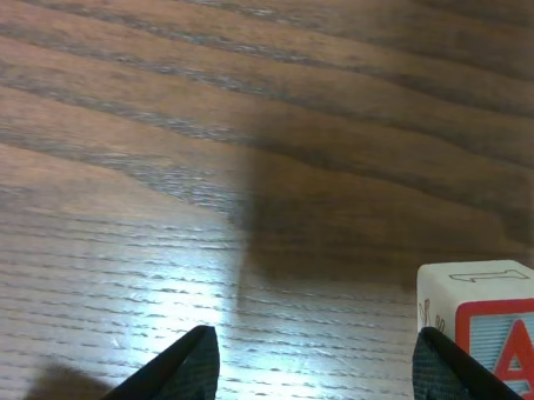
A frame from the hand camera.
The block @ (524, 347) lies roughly 2.0 inches from the fingertips.
